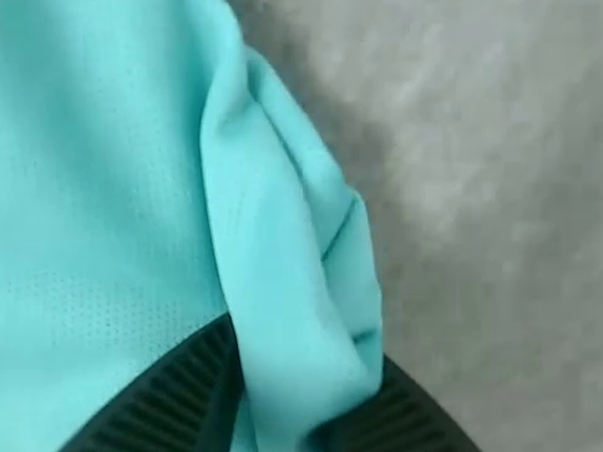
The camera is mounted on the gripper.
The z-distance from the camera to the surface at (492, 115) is 126 millimeters.
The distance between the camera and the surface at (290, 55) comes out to 117 millimeters.
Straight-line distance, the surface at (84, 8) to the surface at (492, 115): 87 millimeters.
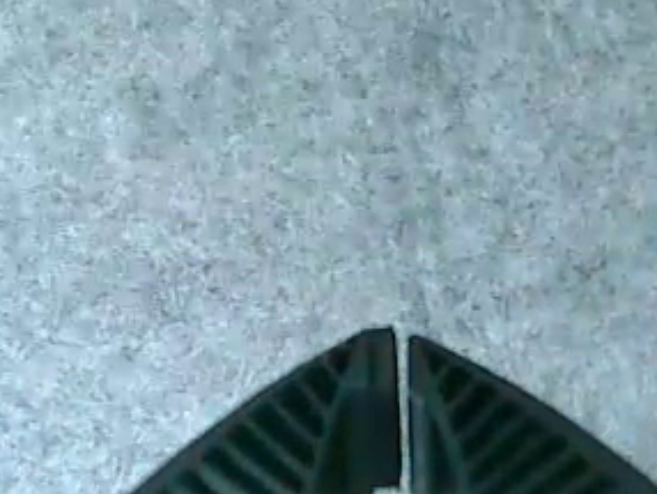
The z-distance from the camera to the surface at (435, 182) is 247 millimeters.
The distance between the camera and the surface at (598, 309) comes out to 245 millimeters.
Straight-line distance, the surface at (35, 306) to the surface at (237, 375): 56 millimeters.
